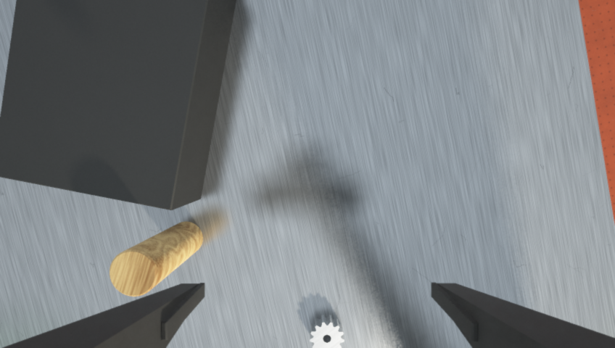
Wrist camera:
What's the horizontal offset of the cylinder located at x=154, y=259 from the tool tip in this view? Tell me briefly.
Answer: Looks like 8.9 cm left.
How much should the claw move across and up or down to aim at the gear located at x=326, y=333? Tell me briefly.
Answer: You'd go 0.8 cm right and 7.3 cm down.
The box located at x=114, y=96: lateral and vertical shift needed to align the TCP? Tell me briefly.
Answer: Move 11.9 cm left and 9.6 cm up to align with the box located at x=114, y=96.
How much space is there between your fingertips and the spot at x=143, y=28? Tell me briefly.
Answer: It measures 17.4 cm.
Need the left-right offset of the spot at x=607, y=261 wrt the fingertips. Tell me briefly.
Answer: Probably 23.1 cm right.
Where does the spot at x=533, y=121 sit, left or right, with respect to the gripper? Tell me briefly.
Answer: The spot at x=533, y=121? right.
